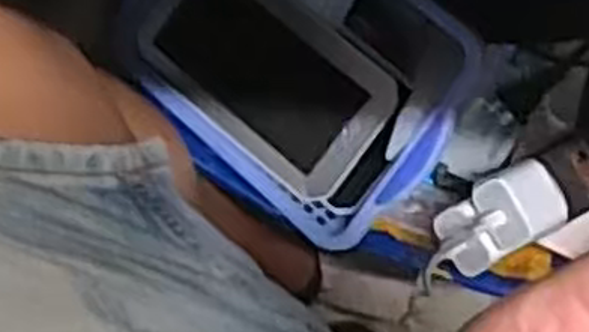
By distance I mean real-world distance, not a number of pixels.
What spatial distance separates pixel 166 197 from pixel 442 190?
290mm

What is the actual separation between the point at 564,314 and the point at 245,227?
58.5 centimetres

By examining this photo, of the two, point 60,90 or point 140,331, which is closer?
point 140,331

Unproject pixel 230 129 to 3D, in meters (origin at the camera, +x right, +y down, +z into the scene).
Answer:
(-0.040, -0.023, 0.689)

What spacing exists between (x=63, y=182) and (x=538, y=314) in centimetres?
23.6

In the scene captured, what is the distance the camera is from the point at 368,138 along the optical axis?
663mm

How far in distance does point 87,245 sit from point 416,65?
0.974ft

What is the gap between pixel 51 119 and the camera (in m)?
0.461

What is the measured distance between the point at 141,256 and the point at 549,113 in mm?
342

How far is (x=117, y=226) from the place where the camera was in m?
0.434

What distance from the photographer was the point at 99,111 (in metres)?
0.493

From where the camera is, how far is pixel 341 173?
0.668 m

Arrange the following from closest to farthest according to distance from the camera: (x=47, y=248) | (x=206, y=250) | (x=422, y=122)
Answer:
(x=47, y=248) < (x=206, y=250) < (x=422, y=122)

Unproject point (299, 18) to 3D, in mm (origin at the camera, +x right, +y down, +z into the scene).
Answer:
(3, -92, 681)

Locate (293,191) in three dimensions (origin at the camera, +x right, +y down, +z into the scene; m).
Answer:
(0.000, 0.016, 0.672)

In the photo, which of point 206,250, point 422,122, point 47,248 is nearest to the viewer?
point 47,248

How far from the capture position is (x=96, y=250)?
0.424m

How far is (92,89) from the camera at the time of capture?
49.4 centimetres

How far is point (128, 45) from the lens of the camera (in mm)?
709

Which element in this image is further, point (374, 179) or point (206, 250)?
point (374, 179)

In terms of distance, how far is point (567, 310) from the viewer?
0.248 m

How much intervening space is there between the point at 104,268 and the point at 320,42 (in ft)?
0.961

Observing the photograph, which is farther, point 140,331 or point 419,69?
point 419,69
